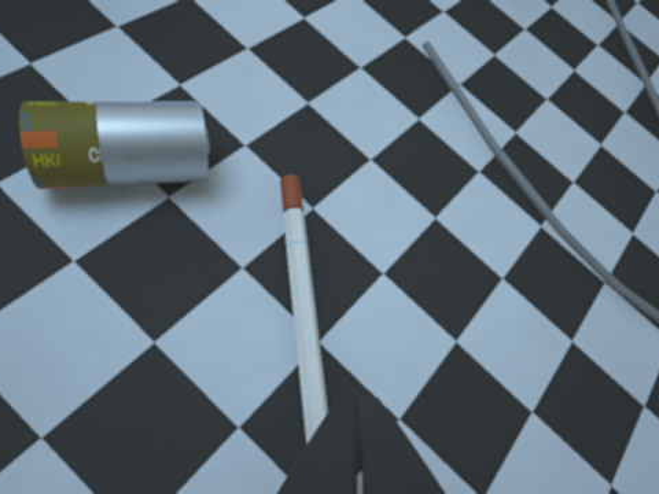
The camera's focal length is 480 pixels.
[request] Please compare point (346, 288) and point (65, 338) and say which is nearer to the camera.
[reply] Point (65, 338)
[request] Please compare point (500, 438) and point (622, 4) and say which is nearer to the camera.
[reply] Point (500, 438)
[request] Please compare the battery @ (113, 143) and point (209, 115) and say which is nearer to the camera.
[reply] The battery @ (113, 143)
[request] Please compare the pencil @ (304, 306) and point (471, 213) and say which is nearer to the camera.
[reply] The pencil @ (304, 306)
